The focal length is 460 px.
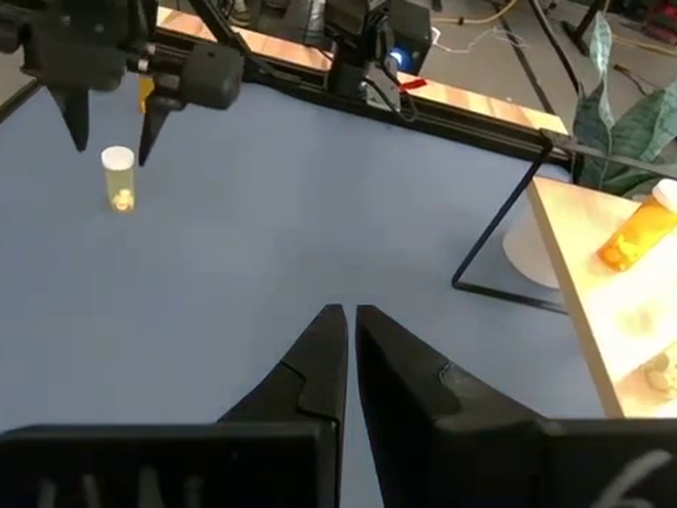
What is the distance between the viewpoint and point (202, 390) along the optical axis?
1.112 feet

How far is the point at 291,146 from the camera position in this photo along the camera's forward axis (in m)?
0.58

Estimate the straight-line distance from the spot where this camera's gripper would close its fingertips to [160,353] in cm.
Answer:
28.6

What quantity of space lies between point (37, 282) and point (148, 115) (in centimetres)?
16.5

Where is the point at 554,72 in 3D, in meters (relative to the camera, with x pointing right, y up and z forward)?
(1.502, 1.262, 3.235)

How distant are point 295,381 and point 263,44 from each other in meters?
0.75

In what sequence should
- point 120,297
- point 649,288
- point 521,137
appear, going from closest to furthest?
point 649,288 < point 120,297 < point 521,137

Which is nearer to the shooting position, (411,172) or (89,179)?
(89,179)

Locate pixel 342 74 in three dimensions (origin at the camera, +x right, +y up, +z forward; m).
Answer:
(0.004, 0.252, 0.640)

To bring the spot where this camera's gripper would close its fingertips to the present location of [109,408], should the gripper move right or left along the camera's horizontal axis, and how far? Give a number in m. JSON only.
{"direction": "left", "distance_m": 0.166}

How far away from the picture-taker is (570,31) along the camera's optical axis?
3.71 meters

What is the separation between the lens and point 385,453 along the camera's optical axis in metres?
0.08

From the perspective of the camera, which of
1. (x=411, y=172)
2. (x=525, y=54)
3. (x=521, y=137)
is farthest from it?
(x=525, y=54)

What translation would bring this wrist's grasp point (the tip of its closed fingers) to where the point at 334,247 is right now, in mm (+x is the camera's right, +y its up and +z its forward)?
(-9, 24, 368)

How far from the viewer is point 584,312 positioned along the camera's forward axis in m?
0.29

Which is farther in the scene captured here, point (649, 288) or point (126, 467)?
point (649, 288)

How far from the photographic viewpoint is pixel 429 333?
434 millimetres

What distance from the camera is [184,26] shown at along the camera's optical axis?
69.0cm

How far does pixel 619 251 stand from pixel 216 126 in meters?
0.45

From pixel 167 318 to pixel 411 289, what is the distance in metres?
0.23

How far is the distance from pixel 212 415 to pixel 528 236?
37.2 centimetres

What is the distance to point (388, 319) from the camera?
3.81 inches

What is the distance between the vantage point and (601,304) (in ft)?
0.97

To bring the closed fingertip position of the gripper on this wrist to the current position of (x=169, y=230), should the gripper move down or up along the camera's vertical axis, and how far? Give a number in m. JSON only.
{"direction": "up", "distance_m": 0.040}

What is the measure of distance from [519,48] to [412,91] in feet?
10.44

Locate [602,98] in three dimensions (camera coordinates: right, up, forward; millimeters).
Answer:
(233, 138, 413)

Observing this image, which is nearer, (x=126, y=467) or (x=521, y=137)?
(x=126, y=467)
